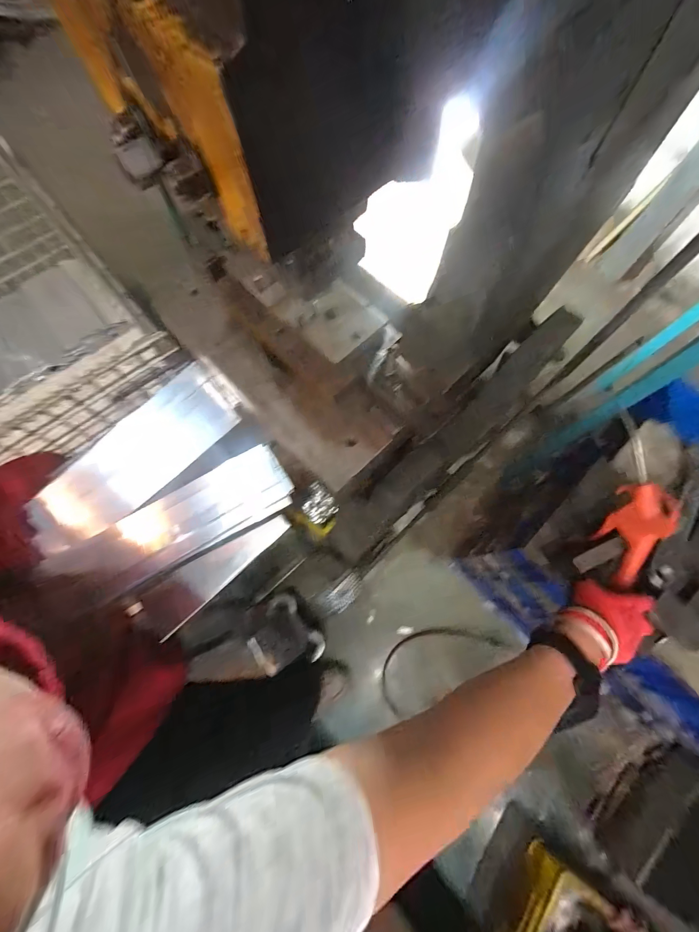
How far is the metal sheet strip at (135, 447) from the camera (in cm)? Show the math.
Edge pixels: (38, 542), (227, 381)
Real size ≈ 40.0 cm
Size in pixels = √((227 - 38)² + (542 - 381)²) = 248 px
Focal length ≈ 340 px
Depth = focal length × real size / size in pixels = 340 × 40.0 / 248 = 54.8 cm
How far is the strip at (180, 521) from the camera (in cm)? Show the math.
Edge pixels: (45, 582), (278, 461)
Real size ≈ 36.4 cm
Size in pixels = √((278 - 45)² + (582 - 461)²) = 263 px
Depth = focal length × real size / size in pixels = 340 × 36.4 / 263 = 47.1 cm
